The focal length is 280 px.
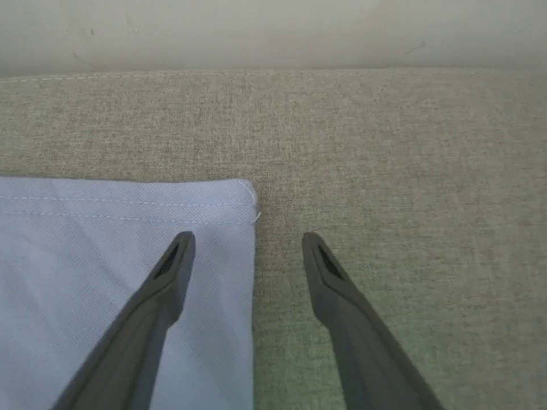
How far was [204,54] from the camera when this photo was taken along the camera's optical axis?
0.228 meters

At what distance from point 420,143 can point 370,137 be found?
0.029 meters

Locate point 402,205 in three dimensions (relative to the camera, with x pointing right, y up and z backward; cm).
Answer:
(6.6, 0.0, -15.0)

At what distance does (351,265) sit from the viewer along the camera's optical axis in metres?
0.136

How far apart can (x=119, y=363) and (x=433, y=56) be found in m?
0.305

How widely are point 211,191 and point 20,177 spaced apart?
10.5 centimetres

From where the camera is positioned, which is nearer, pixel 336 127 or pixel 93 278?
pixel 93 278

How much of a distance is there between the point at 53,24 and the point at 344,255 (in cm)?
25.0

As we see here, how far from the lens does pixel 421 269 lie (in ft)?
0.462

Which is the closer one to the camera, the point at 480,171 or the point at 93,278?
the point at 93,278

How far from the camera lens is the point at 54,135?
14.6cm

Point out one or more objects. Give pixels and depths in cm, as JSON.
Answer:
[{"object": "garment", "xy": [56, 238], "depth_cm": 12.7}, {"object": "pale wall", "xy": [250, 28], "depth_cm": 20.6}]

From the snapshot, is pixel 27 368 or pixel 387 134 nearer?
pixel 27 368

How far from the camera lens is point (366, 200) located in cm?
14.8

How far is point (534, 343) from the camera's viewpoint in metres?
0.139

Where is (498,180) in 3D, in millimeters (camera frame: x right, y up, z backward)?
(125, 14, -165)

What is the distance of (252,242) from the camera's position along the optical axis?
0.134m

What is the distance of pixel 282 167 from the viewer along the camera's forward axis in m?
0.152
